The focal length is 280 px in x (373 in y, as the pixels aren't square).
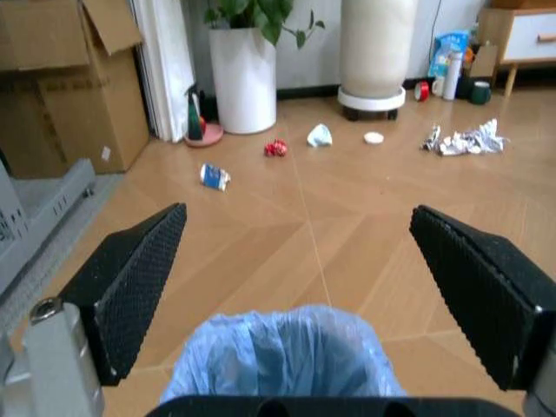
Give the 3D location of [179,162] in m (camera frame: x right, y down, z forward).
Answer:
(-0.460, -0.169, 1.339)

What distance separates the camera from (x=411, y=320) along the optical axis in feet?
2.183

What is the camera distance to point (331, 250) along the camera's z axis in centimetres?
85.0

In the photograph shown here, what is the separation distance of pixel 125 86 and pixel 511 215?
1.611 meters

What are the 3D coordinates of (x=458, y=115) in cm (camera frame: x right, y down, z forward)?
(106.3, -41.0, 161.2)

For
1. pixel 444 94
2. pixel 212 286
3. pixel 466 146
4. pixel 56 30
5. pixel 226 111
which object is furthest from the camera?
pixel 444 94

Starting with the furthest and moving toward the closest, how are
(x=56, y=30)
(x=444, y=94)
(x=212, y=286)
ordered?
1. (x=444, y=94)
2. (x=56, y=30)
3. (x=212, y=286)

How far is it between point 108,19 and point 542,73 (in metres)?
2.874

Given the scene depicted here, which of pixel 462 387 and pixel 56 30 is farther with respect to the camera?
pixel 56 30

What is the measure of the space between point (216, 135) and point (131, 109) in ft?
1.381

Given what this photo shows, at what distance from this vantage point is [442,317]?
664mm

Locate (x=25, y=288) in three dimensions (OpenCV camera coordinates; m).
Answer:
(-0.709, 0.168, 0.786)

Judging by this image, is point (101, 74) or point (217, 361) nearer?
point (217, 361)

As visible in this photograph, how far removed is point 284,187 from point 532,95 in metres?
1.832

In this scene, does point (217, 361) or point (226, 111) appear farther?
point (226, 111)

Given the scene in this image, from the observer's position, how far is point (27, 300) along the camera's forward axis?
2.475ft

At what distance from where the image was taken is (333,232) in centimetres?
91.3

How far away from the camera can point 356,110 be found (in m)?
1.645

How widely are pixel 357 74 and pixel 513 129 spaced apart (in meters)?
0.823

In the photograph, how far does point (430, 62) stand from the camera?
190.7cm

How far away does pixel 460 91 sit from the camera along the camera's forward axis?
180.2cm

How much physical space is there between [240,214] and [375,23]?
3.364ft

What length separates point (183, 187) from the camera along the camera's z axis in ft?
3.845
